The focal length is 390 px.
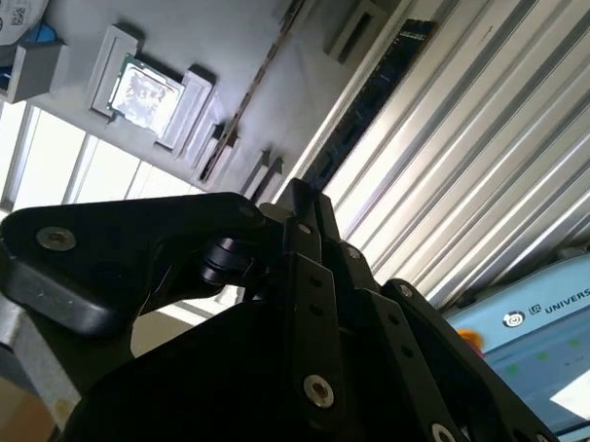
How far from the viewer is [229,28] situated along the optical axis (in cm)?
22.3

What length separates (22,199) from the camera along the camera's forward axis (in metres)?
0.28

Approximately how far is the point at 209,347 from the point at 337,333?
0.083ft

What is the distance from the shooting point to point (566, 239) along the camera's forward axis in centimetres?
31.5

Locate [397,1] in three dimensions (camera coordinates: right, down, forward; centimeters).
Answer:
(6.1, -12.9, 22.4)

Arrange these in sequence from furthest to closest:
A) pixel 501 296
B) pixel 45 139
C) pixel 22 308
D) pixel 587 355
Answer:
pixel 587 355, pixel 501 296, pixel 45 139, pixel 22 308

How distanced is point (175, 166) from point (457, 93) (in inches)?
7.71

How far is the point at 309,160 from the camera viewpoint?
26.9 cm

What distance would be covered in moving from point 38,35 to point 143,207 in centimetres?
19.1

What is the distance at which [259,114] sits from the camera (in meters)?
0.25

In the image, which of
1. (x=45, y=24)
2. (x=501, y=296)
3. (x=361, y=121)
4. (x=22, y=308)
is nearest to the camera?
(x=22, y=308)

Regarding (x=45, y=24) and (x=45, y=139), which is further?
(x=45, y=139)

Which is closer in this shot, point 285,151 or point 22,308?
point 22,308

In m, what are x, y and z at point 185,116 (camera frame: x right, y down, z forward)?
(-0.069, -0.066, 0.240)

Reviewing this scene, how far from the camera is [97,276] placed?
6.9 cm

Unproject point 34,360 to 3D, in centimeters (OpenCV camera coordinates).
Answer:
(-4.5, 2.4, 6.5)

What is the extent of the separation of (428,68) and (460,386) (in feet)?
0.70

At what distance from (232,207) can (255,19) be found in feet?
0.53

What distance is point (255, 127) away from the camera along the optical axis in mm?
251

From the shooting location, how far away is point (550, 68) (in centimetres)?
24.9

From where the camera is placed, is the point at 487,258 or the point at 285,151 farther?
the point at 487,258

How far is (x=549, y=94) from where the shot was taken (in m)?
0.26

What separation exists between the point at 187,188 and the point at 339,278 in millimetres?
198
